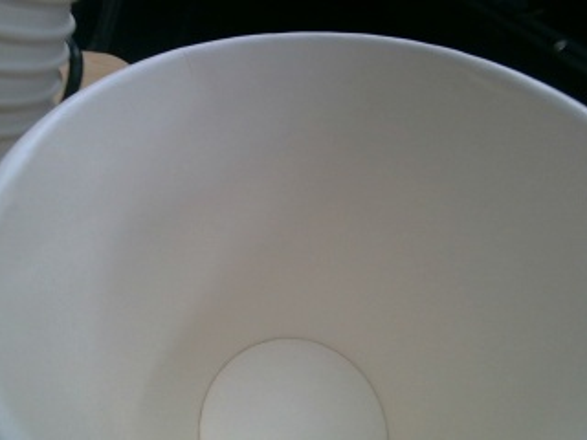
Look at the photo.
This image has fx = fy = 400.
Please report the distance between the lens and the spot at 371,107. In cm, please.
Approx. 8.9cm.

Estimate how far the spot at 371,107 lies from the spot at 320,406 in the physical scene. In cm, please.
Approx. 9.4cm.

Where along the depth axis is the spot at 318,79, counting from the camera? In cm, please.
Approx. 8.8cm.

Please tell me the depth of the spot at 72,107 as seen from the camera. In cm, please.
Approx. 6.2cm.

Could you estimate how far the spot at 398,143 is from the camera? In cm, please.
Approx. 9.1cm.

